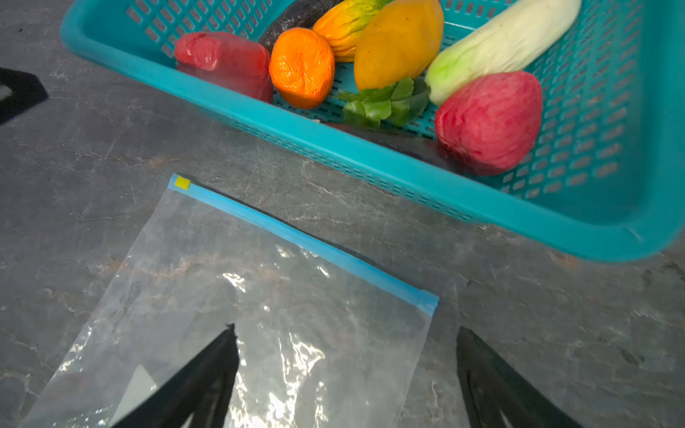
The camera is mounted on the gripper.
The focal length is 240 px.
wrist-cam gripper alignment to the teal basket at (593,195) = 0.121 metres to the right, 0.040 metres up.
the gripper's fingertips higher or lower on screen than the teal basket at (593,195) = Lower.
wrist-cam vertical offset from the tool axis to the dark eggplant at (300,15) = 0.139 metres up.
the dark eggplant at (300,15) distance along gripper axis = 0.238 metres.
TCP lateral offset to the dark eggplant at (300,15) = 0.042 metres to the left.
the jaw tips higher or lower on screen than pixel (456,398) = Higher.
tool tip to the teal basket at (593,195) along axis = 0.043 metres.
